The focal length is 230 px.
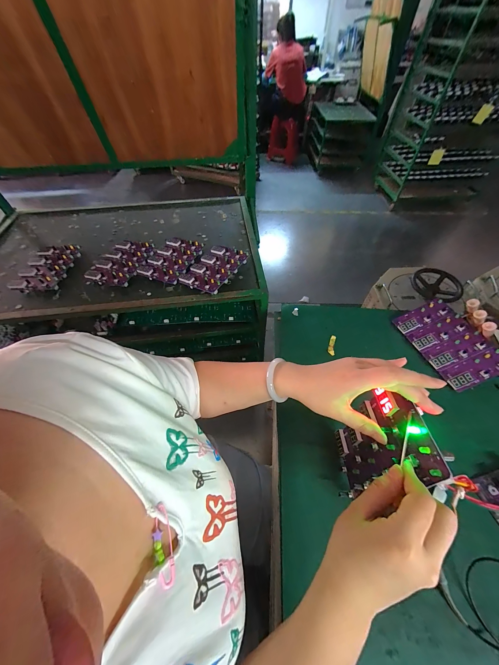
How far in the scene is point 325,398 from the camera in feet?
0.92

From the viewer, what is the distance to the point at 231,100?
86.1cm

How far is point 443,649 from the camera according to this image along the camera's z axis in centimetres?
27.8

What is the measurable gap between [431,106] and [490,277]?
198.8cm

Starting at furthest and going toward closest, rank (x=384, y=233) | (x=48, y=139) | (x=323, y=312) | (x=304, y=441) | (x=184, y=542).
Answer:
1. (x=384, y=233)
2. (x=48, y=139)
3. (x=323, y=312)
4. (x=304, y=441)
5. (x=184, y=542)

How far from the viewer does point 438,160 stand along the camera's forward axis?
2.03m

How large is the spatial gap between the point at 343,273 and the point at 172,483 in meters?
1.97

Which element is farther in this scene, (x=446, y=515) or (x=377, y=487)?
(x=377, y=487)

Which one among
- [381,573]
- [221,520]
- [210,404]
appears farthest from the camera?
[210,404]

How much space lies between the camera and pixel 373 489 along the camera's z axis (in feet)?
0.76

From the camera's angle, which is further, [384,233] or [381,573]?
[384,233]

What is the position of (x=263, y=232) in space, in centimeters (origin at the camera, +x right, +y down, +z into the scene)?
(13.0, -94.6, 222.4)

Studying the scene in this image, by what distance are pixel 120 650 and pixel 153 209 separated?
102.7cm

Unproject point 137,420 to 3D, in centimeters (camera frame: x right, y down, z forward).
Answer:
(-11.3, 8.9, 23.6)

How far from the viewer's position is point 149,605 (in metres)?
0.18

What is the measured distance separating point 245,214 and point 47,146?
62.1cm

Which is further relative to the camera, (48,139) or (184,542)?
(48,139)

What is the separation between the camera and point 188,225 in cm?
81.4

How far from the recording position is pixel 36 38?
0.44 metres

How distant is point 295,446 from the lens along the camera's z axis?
421 millimetres

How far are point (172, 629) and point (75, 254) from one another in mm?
822

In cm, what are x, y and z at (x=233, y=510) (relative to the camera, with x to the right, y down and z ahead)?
(-2.0, 21.9, 28.9)

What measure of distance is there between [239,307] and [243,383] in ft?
1.36
